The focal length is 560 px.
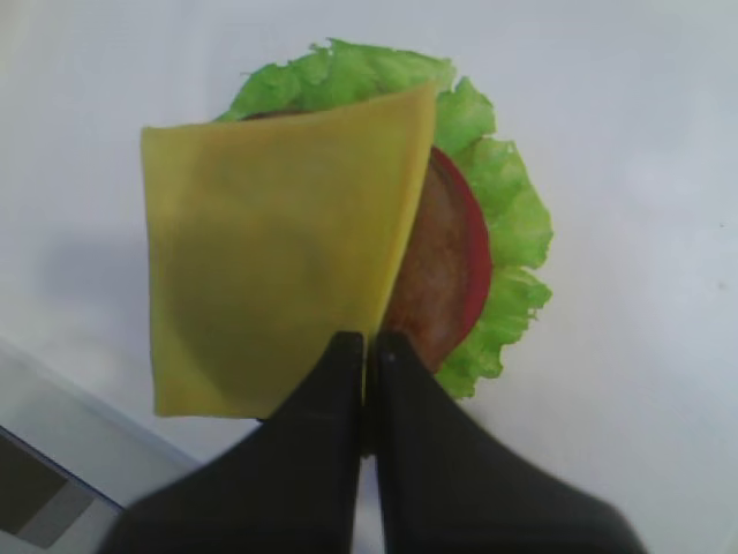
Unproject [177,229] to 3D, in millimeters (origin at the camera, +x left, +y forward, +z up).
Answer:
(54, 157, 8)

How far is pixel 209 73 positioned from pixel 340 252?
0.104 meters

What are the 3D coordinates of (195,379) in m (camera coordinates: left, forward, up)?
(0.049, 0.157, -0.033)

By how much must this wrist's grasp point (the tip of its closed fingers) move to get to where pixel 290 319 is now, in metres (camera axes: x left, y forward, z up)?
(0.021, 0.026, 0.009)

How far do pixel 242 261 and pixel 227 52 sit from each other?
94 millimetres

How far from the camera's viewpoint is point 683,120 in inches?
6.93

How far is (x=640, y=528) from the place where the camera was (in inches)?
7.07

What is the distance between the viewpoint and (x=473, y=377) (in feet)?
0.547

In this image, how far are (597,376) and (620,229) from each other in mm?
48

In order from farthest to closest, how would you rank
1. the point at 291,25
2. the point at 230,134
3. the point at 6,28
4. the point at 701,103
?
1. the point at 6,28
2. the point at 291,25
3. the point at 701,103
4. the point at 230,134

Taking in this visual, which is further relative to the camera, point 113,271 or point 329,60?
point 113,271

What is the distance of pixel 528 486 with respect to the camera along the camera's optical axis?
2.41 inches

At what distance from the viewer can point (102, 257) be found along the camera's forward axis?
21.5 cm

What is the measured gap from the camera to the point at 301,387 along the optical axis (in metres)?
0.092

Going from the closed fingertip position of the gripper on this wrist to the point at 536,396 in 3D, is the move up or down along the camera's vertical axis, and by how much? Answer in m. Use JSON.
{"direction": "down", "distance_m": 0.020}

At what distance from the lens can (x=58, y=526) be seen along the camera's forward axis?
201 mm

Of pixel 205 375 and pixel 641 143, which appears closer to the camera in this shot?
pixel 205 375

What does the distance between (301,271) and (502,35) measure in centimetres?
10.6

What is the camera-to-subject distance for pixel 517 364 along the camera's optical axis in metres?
0.186

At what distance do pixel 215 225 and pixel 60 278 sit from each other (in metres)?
0.103

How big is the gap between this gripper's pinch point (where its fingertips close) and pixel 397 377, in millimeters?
28

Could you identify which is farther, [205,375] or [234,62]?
[234,62]

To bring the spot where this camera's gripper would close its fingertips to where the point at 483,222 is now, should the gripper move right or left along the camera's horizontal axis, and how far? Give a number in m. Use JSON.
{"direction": "right", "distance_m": 0.033}

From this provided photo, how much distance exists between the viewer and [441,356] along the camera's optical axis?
15.1cm

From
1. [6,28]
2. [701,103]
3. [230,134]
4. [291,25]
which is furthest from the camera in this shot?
[6,28]

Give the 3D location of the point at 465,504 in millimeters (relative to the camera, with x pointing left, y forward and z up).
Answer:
(-9, 56, -24)
